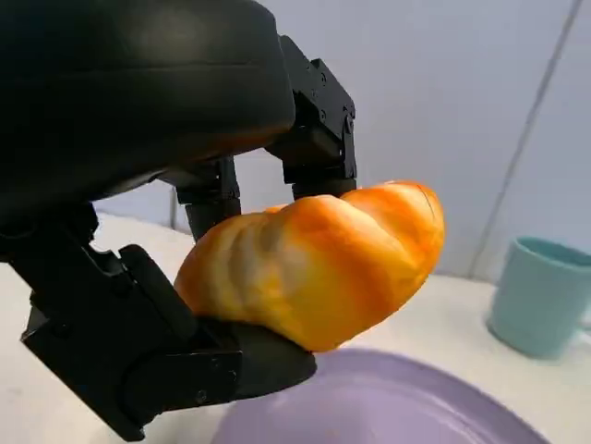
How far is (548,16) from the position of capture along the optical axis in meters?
0.335

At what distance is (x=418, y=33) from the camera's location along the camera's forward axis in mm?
358

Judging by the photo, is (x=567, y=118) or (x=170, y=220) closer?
(x=567, y=118)

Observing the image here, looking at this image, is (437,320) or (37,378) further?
(437,320)

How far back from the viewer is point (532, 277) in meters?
0.312

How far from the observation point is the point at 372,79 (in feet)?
1.250

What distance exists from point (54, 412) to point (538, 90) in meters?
0.473

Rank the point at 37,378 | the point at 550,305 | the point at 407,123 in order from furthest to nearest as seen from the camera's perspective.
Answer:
1. the point at 407,123
2. the point at 550,305
3. the point at 37,378

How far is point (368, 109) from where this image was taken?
1.291ft

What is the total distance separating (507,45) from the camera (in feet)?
1.148

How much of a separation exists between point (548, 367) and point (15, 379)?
0.403 m

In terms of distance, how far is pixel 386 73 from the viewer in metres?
0.376

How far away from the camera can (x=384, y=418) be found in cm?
22.6

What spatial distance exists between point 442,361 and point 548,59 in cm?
30.4

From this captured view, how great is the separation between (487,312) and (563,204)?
0.492 ft

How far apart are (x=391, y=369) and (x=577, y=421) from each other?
145mm

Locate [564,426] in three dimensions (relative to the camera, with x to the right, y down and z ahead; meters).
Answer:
(0.187, 0.144, 0.254)

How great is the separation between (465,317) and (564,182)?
0.186m

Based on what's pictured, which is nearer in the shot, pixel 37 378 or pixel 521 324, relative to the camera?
pixel 37 378

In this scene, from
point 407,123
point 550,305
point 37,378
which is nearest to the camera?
point 37,378

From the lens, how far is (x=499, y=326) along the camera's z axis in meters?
0.347

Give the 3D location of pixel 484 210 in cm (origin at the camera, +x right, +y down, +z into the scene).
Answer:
(21.4, -1.5, 42.1)

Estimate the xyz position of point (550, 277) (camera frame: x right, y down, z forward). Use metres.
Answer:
(0.209, 0.046, 0.300)
